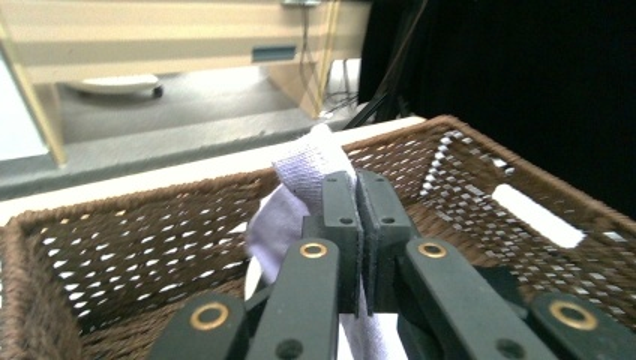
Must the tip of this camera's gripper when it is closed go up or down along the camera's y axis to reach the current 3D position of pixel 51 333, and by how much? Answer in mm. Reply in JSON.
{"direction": "down", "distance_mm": 74}

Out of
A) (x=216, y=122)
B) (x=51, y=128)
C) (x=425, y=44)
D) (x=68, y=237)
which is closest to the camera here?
(x=68, y=237)

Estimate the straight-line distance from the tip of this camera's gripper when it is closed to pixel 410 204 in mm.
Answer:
319

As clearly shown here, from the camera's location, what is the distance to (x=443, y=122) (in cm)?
35.9

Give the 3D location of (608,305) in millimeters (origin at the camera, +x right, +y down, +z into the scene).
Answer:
(248, 107, 277)

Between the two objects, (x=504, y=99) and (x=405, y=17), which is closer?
(x=504, y=99)

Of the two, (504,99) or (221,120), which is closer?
(504,99)

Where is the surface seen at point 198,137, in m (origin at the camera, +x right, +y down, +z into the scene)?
(-0.563, -0.203, 1.531)

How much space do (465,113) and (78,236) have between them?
1420 millimetres

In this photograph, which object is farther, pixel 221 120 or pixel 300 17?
pixel 221 120

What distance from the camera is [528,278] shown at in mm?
328

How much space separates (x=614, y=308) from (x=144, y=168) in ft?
4.680

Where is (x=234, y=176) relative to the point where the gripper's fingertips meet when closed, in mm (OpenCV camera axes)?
(-72, -10, 131)

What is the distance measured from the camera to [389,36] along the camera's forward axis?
147.2 centimetres

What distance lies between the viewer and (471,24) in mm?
1249

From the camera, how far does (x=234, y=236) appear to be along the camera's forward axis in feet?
0.902

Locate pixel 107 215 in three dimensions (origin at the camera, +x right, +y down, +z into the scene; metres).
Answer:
(-0.133, 0.022, 0.204)

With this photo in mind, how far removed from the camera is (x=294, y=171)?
13.0cm

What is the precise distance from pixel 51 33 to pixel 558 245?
1418 millimetres

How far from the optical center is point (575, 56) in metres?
0.986

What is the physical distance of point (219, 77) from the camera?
6.759ft

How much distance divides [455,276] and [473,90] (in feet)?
4.694

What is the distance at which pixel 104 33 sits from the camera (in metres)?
1.114

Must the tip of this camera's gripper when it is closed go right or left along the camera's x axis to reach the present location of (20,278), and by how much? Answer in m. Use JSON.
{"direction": "left", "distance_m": 0.150}

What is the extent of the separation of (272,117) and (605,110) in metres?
1.368

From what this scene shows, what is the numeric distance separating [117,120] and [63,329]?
5.302 ft

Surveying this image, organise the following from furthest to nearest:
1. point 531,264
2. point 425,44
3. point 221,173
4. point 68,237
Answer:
1. point 425,44
2. point 221,173
3. point 531,264
4. point 68,237
